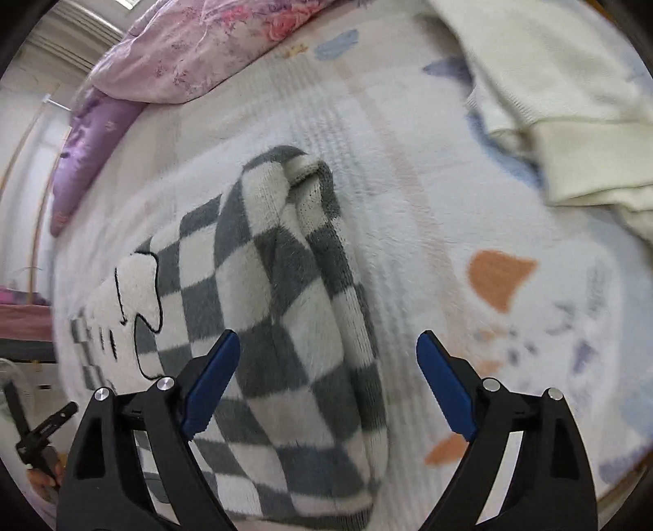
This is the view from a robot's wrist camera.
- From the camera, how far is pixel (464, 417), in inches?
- ~2.4 in
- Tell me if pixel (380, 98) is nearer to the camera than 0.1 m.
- no
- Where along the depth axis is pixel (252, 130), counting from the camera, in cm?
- ~25.8 cm
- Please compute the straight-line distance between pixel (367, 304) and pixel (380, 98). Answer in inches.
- ~7.8 in
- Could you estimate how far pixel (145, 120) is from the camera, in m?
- ~0.410 m
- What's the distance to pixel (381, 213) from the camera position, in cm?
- ~19.6 cm
